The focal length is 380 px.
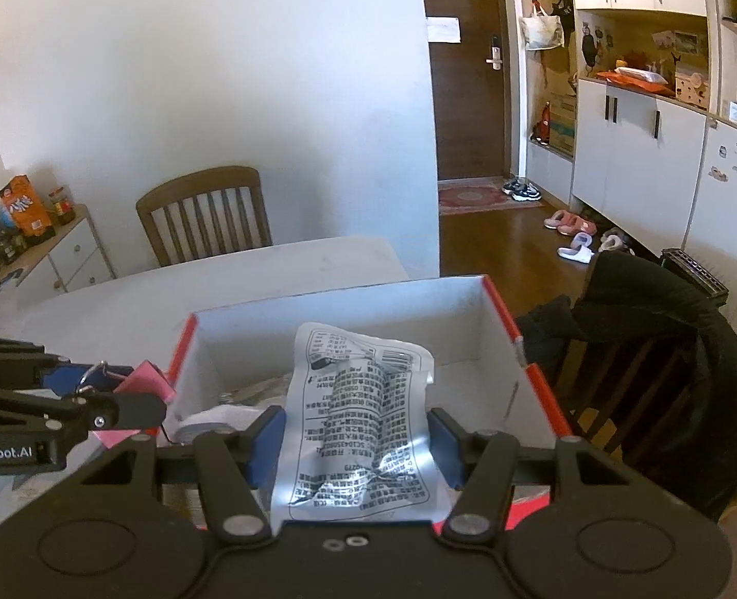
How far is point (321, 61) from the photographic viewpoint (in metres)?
1.020

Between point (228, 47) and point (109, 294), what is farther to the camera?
point (228, 47)

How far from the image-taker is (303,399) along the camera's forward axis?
0.148 metres

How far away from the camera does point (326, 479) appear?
123 mm

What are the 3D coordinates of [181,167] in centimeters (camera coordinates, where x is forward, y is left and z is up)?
(113.1, 62.0, 45.4)

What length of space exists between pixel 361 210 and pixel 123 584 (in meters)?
1.343

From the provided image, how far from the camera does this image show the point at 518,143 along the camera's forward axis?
8.666 ft

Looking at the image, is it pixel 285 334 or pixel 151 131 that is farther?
pixel 151 131

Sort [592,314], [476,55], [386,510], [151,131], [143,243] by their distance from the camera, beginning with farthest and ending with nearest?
[476,55] > [143,243] > [151,131] > [592,314] > [386,510]

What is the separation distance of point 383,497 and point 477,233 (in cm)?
228.2

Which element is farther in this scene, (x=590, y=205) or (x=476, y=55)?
(x=476, y=55)

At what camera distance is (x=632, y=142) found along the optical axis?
1.528 m

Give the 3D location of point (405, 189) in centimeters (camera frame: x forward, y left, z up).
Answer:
(130.9, -12.8, 38.7)

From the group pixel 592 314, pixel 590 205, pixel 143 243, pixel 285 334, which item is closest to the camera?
pixel 285 334

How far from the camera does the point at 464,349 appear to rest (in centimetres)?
38.1

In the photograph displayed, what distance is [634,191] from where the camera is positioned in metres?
1.619

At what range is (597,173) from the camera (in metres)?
1.904

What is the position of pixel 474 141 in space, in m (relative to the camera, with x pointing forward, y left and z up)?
(2.759, -0.824, 1.239)

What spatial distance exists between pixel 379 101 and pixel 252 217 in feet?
1.876

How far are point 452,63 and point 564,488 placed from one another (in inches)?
117.14

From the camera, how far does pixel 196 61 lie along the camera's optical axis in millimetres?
941

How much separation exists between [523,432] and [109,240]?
1.492 meters

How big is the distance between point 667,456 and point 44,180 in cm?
185.4
